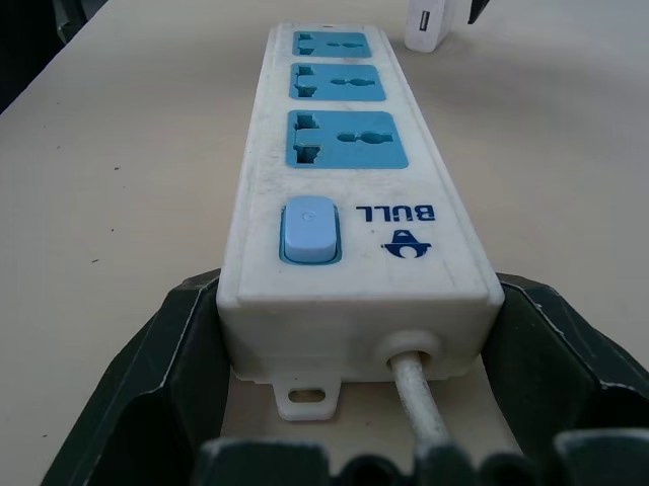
Question: Would it be a mistake to say the power strip is smaller than the pale blue switch?
Answer: yes

Question: Would the power strip overhang the gripper more than the pale blue switch does?
Answer: yes

